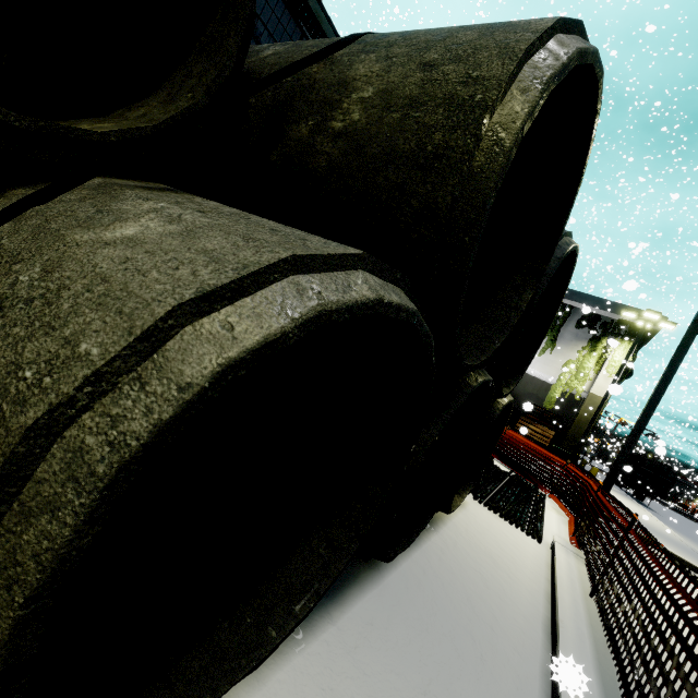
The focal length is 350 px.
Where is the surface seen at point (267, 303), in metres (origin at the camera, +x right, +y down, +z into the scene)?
(-0.21, -0.11, 0.88)

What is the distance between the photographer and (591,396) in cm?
2180

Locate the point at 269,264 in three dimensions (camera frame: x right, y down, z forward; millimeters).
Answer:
(-201, -215, 888)

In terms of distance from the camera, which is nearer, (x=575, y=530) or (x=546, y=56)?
(x=546, y=56)

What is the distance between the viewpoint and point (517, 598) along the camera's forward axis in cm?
352

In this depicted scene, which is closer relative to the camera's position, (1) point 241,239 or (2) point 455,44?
(1) point 241,239

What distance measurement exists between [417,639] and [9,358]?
9.04 ft

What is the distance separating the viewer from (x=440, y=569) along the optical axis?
3.33 meters

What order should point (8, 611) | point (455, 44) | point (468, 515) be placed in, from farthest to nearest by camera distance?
point (468, 515)
point (455, 44)
point (8, 611)

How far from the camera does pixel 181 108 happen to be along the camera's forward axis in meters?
1.85

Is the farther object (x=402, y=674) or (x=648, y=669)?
(x=648, y=669)

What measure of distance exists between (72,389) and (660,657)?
11.5ft

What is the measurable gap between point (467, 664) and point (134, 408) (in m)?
2.85

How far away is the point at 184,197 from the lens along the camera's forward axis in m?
1.59

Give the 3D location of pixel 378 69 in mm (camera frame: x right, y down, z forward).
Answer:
(153, -1424, 1776)

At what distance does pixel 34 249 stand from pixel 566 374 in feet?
88.1

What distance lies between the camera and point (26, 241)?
1.14 meters

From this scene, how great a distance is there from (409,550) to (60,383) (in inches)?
138

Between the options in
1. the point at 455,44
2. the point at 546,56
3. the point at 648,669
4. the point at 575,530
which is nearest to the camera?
the point at 546,56

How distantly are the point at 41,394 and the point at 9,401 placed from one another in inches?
3.2

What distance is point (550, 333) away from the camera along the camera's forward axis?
78.8 ft

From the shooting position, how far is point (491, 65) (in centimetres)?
146

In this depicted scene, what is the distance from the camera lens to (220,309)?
32.8 inches
